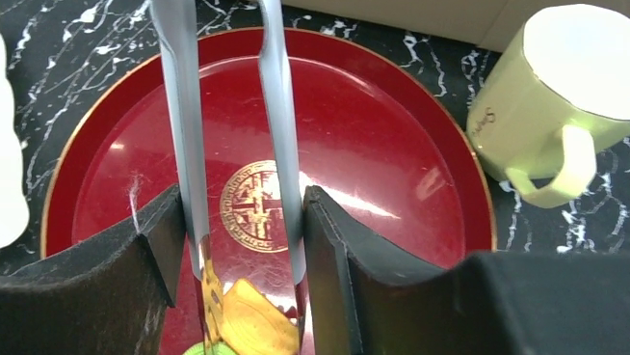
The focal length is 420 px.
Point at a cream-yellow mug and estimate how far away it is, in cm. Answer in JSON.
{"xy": [578, 88], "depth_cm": 22.4}
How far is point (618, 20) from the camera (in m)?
0.243
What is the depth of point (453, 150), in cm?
31.0
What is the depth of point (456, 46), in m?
0.381
